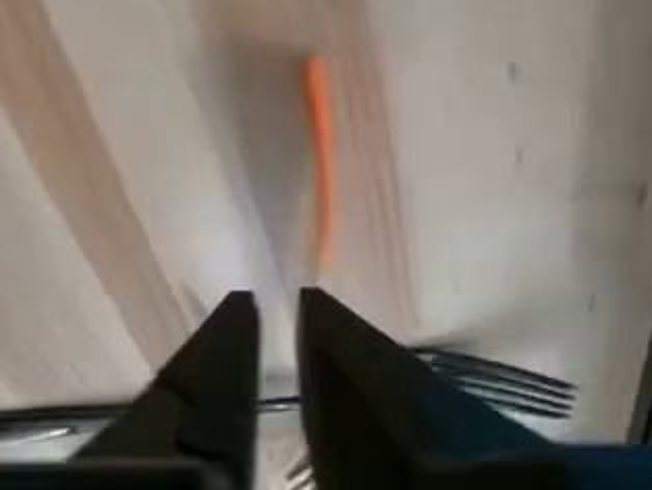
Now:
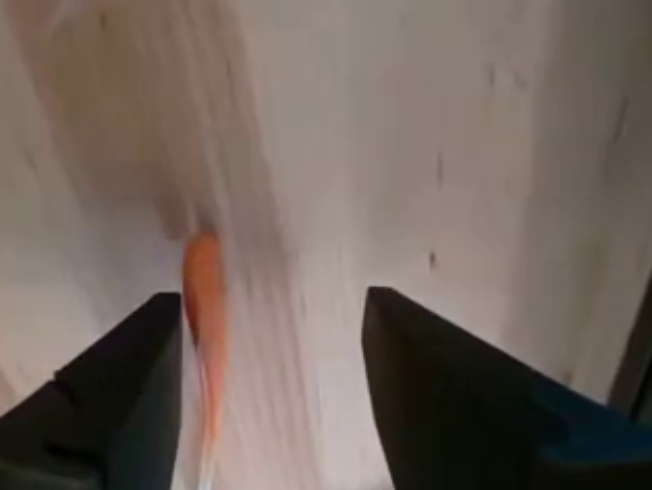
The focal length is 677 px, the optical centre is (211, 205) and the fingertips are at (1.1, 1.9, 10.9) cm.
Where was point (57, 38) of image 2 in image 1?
out of view
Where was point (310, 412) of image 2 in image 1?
[407, 237]
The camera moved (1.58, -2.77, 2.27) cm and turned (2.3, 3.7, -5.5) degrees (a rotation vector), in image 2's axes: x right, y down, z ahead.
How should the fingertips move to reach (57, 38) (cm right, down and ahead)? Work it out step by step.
Match in image 1: out of view, so can't triangulate
Depth by eye: about 9.8 cm
Right of the camera = (x - centre x) * depth / focal length = (57 - 211) * 9.8 / 677 = -2.2 cm
Down from the camera = (y - centre y) * depth / focal length = (38 - 205) * 9.8 / 677 = -2.4 cm
Offset = (right, down, depth) - fingertips = (-2.2, -2.4, 9.8) - (1.1, 1.9, 10.9) = (-3.3, -4.3, -1.1) cm
If I closed now, would that point be between the fingertips? no
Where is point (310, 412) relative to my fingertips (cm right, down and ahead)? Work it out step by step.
Match in image 1: (407, 237)
Lens distortion: small
Without the rotation = (407, 237) rotated by (-2.3, -3.7, 5.5) degrees = (356, 280)
Parallax in y = 280 - 412 = -132 px
Pixels from centre = 280 - 205 = 75 px
Depth = (focal length * move down - pixels from centre * move ahead) / parallax = (677 * (-2.77) - 75 * 2.27) / (-132) = (-1875.29 - 170.25) / (-132) = -2045.54 / (-132) = 15.5 cm
Right of the camera = (x - centre x) * depth / focal length = (310 - 211) * 15.5 / 677 = 2.3 cm
Down from the camera = (y - centre y) * depth / focal length = (412 - 205) * 15.5 / 677 = 4.7 cm
Offset = (right, down, depth) - fingertips = (2.3, 4.7, 15.5) - (1.1, 1.9, 10.9) = (1.2, 2.8, 4.6) cm
If I closed now, would that point be between the fingertips? no
